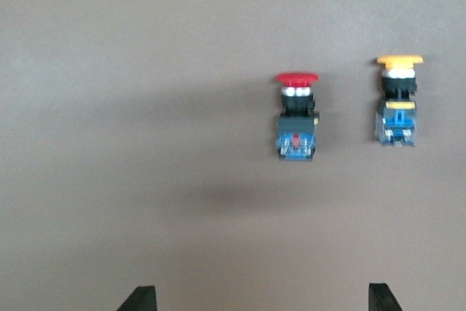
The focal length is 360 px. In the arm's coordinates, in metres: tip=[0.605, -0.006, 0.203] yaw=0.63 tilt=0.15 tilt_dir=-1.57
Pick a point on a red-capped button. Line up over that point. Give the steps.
Red-capped button: at (289, 78)
Where the gripper would land: (292, 169)
Error right in the picture ≈ 0.000 m
Error up in the picture ≈ 0.090 m
Picture right, in the arm's axes = (cos(yaw), sin(yaw)) = (cos(0.63), sin(0.63)) = (0.808, 0.589)
Picture up, in the arm's axes = (-sin(yaw), cos(yaw)) = (-0.589, 0.808)
Move = error right * picture right + error up * picture up = 0.000 * (0.808, 0.589) + 0.090 * (-0.589, 0.808) = (-0.053, 0.073) m
Goal = tip + move = (0.605, -0.006) + (-0.053, 0.073) = (0.552, 0.067) m
Distance to move = sqrt((-0.053)^2 + 0.073^2) = 0.090 m
Lined up before the move (within 0.02 m)? 0.090 >= 0.02, so no
